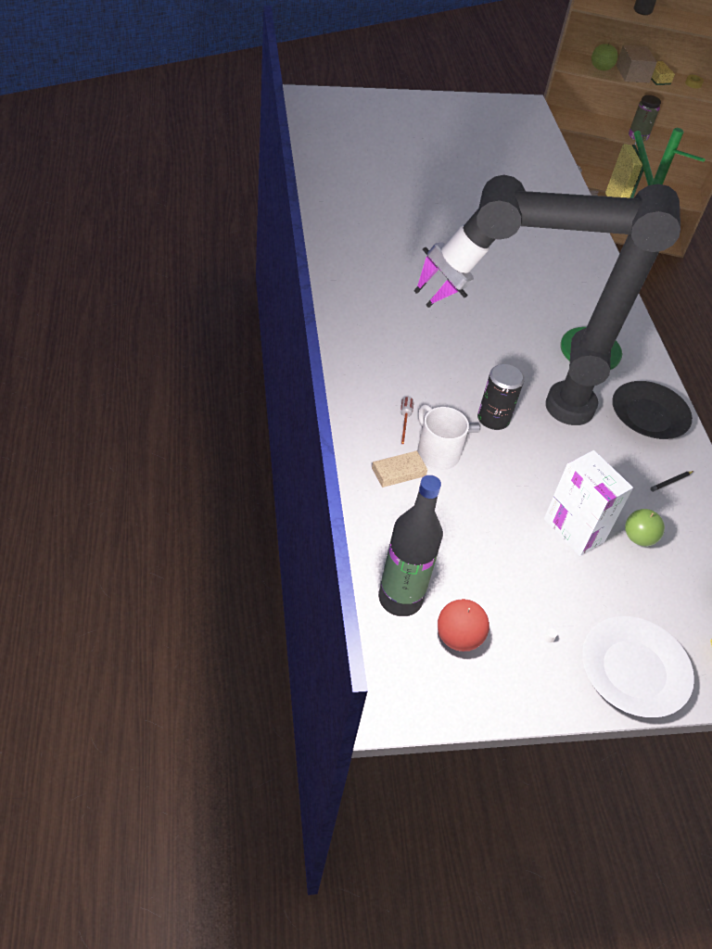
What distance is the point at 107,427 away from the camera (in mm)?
2618

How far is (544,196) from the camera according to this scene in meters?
1.572

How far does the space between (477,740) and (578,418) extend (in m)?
0.718

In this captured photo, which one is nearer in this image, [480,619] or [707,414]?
[480,619]

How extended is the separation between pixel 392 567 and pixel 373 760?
31.36 inches

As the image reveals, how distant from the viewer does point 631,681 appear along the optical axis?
1493 mm

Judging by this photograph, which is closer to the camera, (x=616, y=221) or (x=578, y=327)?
(x=616, y=221)

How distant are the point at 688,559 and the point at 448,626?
0.507 meters

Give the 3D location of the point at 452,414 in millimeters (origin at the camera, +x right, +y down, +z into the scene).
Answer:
(181, -112, 1740)

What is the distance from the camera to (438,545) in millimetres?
1399

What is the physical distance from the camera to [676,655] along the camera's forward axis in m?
1.522

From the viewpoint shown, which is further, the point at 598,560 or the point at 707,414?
the point at 707,414

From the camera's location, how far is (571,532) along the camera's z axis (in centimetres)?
164.1

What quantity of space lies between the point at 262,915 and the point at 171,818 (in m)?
0.271

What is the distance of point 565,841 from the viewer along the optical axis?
200.2cm

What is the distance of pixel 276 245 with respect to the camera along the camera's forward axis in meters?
2.227

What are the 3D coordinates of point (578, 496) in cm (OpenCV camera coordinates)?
(37.8, 3.7, 158.7)
